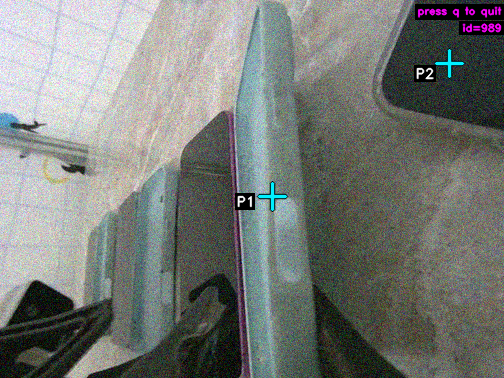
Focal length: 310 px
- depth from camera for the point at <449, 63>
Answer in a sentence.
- Its depth is about 0.08 m.
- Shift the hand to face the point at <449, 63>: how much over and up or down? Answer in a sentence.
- 0.05 m right and 0.07 m up should do it.
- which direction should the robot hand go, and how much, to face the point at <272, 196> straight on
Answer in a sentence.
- You'd go 0.00 m right and 0.04 m up.
